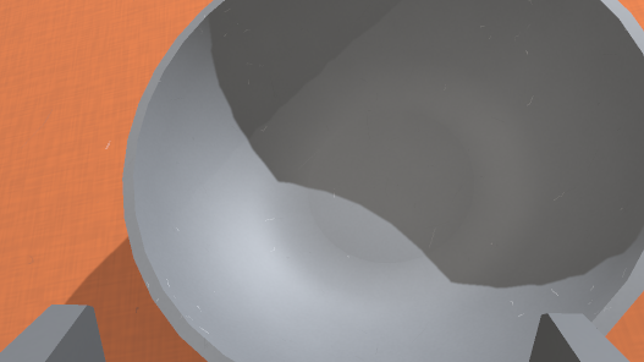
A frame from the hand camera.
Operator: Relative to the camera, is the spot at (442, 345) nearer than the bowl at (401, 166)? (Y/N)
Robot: Y
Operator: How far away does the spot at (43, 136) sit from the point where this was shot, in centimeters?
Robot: about 20 centimeters
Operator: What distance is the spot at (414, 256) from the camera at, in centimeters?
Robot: about 14 centimeters
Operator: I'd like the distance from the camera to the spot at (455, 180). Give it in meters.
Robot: about 0.15 meters
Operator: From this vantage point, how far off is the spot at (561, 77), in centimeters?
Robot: about 14 centimeters
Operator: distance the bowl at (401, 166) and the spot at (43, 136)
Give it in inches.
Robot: about 5 inches
